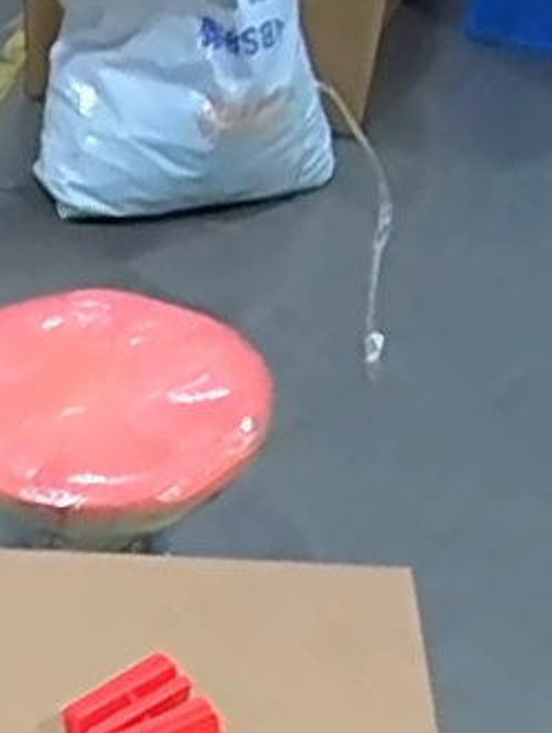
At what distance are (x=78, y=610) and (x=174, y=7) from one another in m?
1.184

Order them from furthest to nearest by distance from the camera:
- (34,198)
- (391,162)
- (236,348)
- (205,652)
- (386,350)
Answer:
(391,162)
(34,198)
(386,350)
(236,348)
(205,652)

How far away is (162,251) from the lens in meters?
1.739

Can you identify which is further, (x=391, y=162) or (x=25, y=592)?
(x=391, y=162)

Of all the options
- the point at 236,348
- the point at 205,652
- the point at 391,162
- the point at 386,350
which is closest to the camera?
the point at 205,652

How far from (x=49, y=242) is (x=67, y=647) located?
3.771 feet

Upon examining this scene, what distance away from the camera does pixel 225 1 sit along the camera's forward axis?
1628 millimetres

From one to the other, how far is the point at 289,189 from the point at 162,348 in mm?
774

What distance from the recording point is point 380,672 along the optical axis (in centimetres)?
63.7

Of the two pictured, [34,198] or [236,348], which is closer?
[236,348]

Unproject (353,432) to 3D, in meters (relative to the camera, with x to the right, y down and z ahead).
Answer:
(0.094, 0.082, 1.605)

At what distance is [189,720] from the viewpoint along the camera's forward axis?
0.589m

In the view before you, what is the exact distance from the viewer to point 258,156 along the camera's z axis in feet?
5.688

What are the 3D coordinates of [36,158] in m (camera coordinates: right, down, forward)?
(-0.334, -0.289, 1.829)

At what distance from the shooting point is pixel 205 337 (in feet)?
3.569

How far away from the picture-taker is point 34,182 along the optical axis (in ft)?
5.853

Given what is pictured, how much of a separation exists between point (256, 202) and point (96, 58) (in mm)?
296

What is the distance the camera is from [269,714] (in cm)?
59.9

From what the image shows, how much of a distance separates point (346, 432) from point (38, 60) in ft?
2.495

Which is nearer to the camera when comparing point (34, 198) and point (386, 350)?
point (386, 350)

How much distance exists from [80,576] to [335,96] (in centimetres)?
128.4

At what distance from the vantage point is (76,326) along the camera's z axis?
1.083 metres

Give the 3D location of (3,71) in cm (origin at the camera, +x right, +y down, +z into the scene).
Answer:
(-43.1, -46.4, 207.7)
